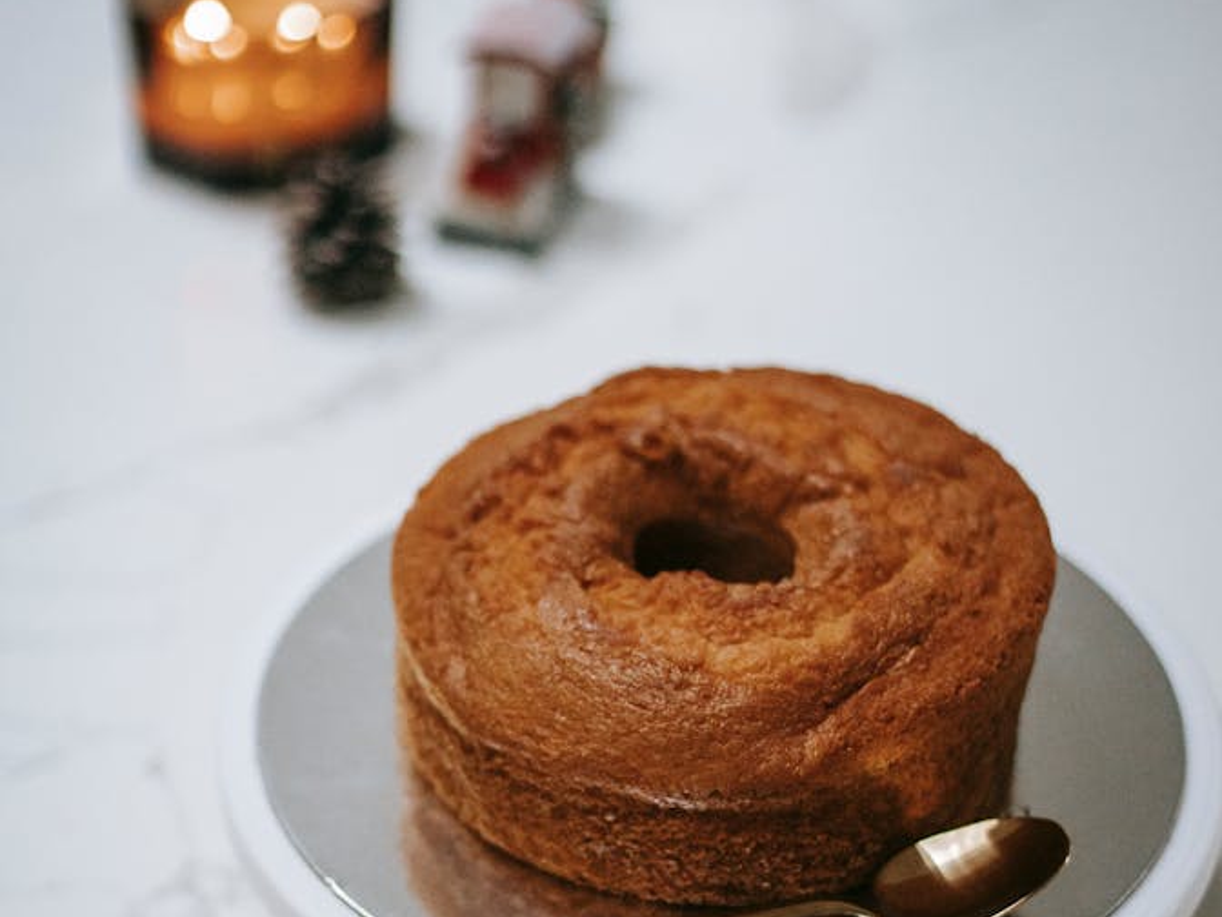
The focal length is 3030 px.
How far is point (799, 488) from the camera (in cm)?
75.3
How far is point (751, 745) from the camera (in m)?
0.688
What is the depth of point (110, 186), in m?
1.155
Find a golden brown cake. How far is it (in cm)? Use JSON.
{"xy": [719, 632], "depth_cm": 70.7}
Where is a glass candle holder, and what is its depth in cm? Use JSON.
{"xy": [259, 50], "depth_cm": 113.2}
